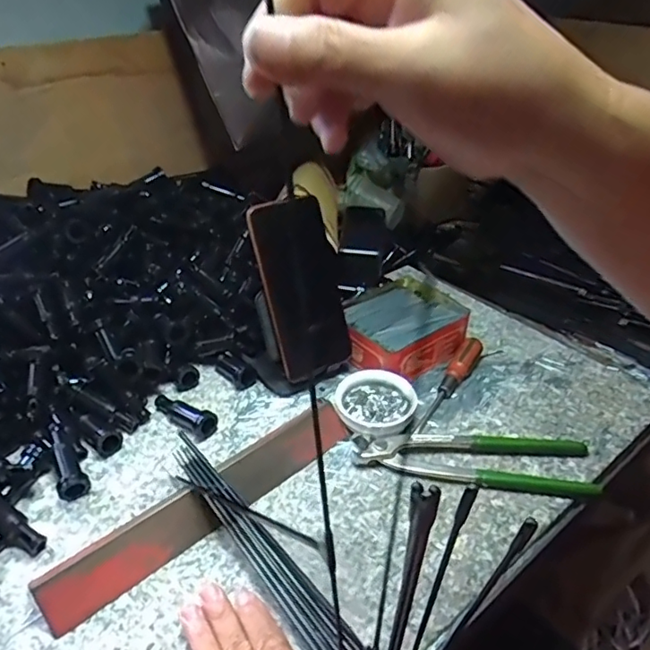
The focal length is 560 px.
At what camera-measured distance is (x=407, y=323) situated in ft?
1.985

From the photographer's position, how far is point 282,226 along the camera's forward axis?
0.628 meters

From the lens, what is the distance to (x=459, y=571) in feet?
1.304

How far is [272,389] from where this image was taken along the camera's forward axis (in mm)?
550

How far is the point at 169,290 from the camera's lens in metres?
0.601

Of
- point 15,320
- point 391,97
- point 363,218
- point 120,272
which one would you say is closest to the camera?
point 391,97

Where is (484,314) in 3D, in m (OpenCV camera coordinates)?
(0.194, -0.012, 0.677)

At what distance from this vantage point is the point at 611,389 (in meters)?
0.565

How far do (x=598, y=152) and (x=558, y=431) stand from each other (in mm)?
371

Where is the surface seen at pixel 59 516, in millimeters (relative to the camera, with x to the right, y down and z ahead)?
(-207, 149, 435)

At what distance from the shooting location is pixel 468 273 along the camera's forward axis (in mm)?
820

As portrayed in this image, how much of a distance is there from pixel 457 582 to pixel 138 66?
2.166 ft

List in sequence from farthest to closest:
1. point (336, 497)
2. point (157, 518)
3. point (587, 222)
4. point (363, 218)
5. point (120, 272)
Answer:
point (363, 218), point (120, 272), point (336, 497), point (157, 518), point (587, 222)

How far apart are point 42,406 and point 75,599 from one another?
7.45 inches

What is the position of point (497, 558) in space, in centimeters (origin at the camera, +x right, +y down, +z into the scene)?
(12.6, 17.0, 40.7)

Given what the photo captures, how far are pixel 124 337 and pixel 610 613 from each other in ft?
2.747

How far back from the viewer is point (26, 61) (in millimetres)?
603

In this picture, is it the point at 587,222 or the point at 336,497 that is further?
the point at 336,497

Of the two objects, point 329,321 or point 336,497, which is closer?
point 336,497

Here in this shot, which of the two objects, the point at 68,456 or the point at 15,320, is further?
the point at 15,320

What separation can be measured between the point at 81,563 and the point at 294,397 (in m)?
0.233

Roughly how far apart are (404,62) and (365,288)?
0.475 m

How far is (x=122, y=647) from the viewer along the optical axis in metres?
0.353
